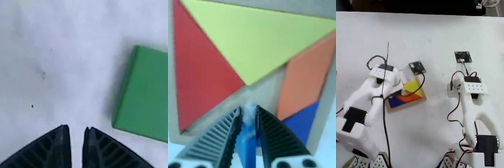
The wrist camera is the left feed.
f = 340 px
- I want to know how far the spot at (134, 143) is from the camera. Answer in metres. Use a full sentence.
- Measured from the camera, the spot at (134, 143) is 0.149m away.
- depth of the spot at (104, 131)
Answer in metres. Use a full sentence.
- The spot at (104, 131) appears at a camera distance of 0.146m.
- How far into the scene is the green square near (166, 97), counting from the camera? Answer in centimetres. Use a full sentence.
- In this image, the depth of the green square near (166, 97) is roughly 13.7cm.
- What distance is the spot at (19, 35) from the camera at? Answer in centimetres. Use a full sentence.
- The z-distance from the camera to the spot at (19, 35) is 14.2cm.
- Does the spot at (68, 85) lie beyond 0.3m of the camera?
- Nope.
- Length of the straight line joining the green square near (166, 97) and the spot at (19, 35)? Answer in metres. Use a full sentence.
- Going straight from the green square near (166, 97) to the spot at (19, 35) covers 0.066m.
